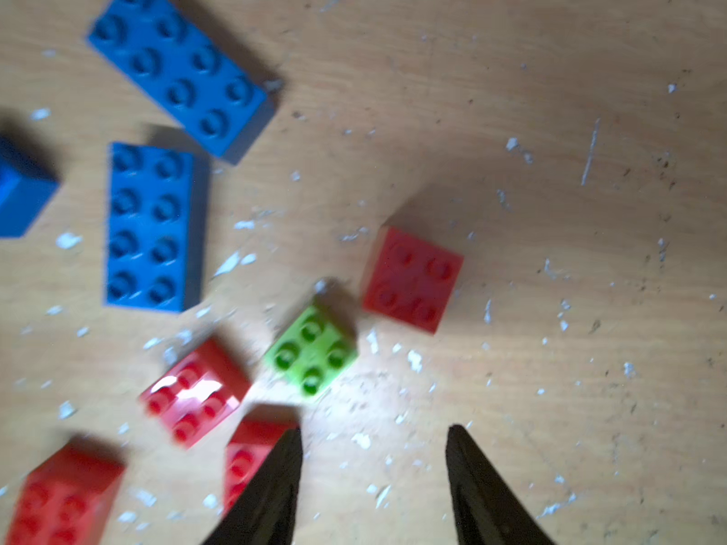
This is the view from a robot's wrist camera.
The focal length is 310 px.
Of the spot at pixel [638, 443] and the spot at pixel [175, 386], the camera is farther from the spot at pixel [638, 443].
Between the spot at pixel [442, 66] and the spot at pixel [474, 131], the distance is 3.2 cm.
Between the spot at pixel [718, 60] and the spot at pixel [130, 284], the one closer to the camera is the spot at pixel [130, 284].
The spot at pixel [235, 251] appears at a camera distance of 14.8 cm.
